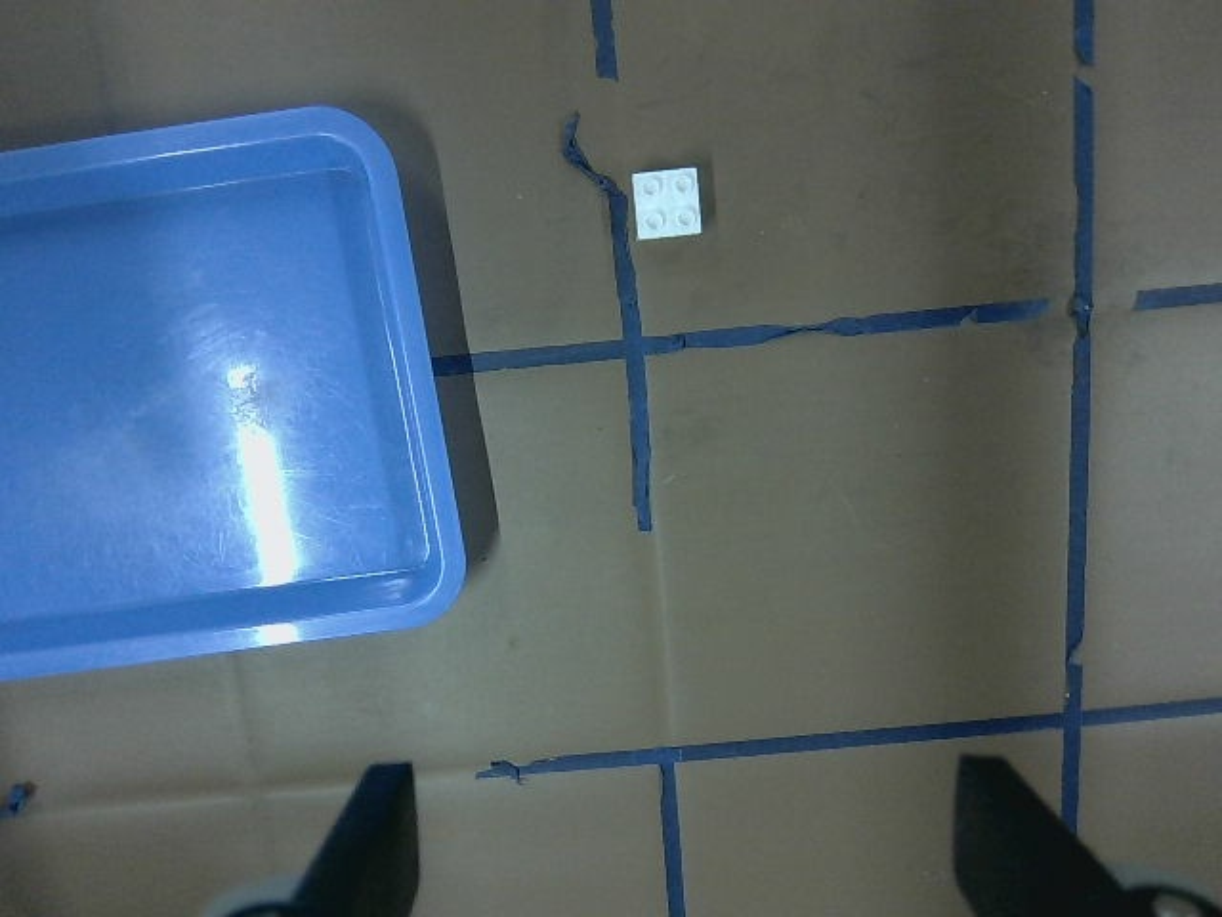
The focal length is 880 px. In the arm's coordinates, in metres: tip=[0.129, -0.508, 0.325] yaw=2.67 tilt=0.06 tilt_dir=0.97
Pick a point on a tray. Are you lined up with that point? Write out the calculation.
Tray: pixel (424, 384)
Where the gripper would land: (643, 474)
Offset right in the picture: about -0.109 m
Offset up in the picture: about 0.053 m
Picture right, in the arm's axes = (cos(yaw), sin(yaw)) = (cos(2.67), sin(2.67)) = (-0.891, 0.454)
Picture up, in the arm's axes = (-sin(yaw), cos(yaw)) = (-0.454, -0.891)
Move = offset right * picture right + offset up * picture up = -0.109 * (-0.891, 0.454) + 0.053 * (-0.454, -0.891) = (0.073, -0.097) m
Goal = tip + move = (0.129, -0.508) + (0.073, -0.097) = (0.202, -0.605) m
Distance to move = sqrt(0.073^2 + (-0.097)^2) = 0.121 m
Lined up (within 0.02 m)? 0.121 >= 0.02, so no
